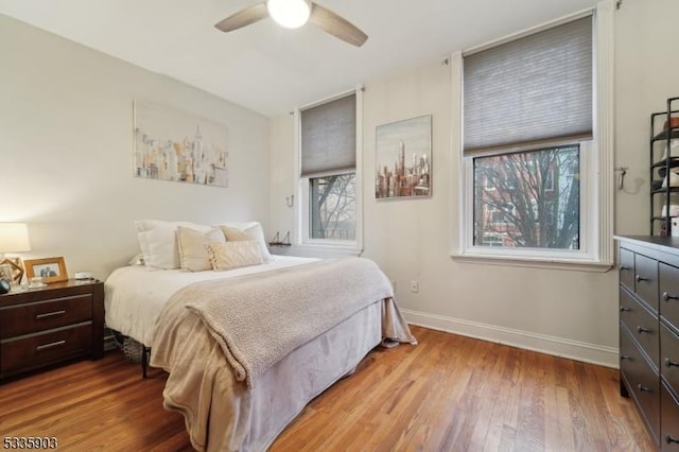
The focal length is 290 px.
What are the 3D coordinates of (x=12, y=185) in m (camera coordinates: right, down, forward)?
(-2.42, -0.30, 2.12)

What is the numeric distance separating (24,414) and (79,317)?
692 mm

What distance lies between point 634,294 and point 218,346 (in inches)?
79.3

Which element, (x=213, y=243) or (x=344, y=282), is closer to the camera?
(x=344, y=282)

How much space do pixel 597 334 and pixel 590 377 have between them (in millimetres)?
349

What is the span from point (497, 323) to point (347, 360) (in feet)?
4.68

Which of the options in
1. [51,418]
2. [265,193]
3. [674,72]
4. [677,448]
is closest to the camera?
[677,448]

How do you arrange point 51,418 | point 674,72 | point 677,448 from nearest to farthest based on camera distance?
point 677,448, point 51,418, point 674,72

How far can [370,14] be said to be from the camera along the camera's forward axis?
2.10m

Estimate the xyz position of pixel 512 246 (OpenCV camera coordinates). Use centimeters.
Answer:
(152, 18, 252)

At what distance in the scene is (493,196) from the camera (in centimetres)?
260

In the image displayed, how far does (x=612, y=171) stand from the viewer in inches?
79.3

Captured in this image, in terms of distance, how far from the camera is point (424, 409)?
1.60 metres

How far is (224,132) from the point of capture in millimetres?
3465

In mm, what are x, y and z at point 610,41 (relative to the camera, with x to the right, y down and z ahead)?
(1888, -1282, 2002)

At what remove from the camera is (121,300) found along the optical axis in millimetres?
2047

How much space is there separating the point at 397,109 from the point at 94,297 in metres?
3.12

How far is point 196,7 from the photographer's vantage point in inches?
80.0

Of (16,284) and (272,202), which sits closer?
(16,284)

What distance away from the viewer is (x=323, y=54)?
2617 mm

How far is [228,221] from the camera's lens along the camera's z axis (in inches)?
139

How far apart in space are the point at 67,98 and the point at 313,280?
2.54 metres

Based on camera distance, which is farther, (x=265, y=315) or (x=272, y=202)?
(x=272, y=202)
